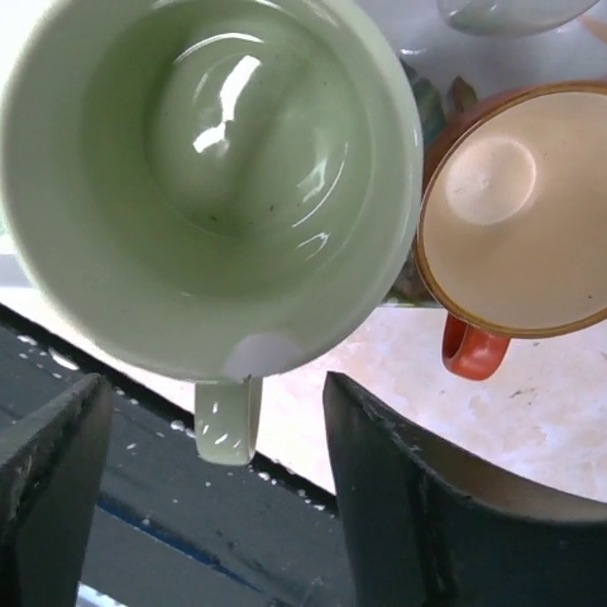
[request] Suppose the camera were aimed squarely at the mug seen at (587,252). Which way, right or left, should it pan to center the orange handle seen at (474,348)?
[reply] left
[request] A tray lid slides in from the camera's right side. Which is hidden first: the mug seen at (587,252) or the orange handle seen at (474,348)?
[reply] the mug
